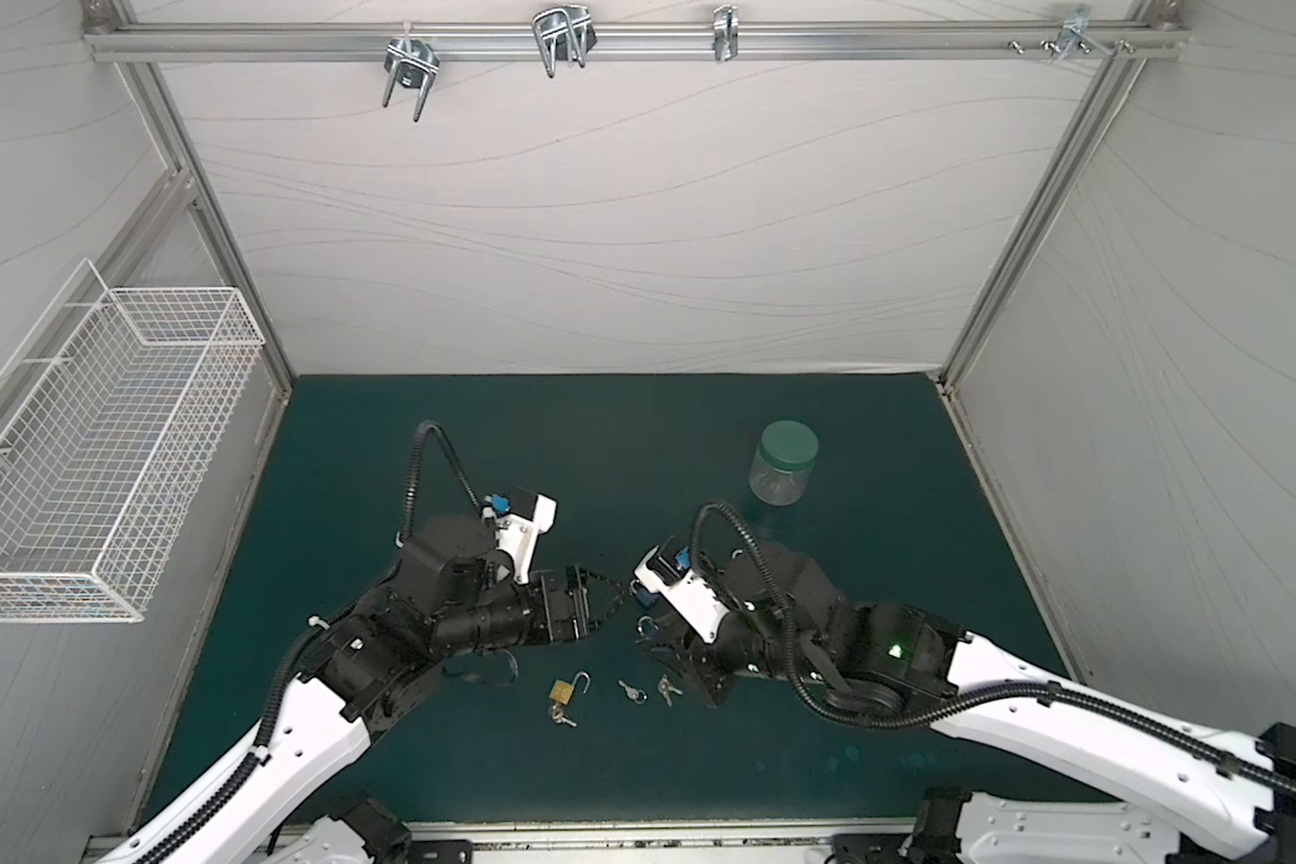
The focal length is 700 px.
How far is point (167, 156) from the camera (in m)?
0.920
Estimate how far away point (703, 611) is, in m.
0.628
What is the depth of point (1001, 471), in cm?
116.4
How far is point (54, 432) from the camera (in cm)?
69.4
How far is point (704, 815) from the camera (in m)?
0.801
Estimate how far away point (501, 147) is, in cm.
94.4
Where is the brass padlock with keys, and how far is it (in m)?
(561, 693), 0.875 m
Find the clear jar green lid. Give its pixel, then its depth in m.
(779, 472), 1.027 m
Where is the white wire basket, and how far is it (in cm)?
(69, 485), 69.8 cm
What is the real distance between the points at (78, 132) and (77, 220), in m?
0.094
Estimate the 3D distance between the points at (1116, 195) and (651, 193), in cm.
59.9
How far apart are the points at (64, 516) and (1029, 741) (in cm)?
83.8
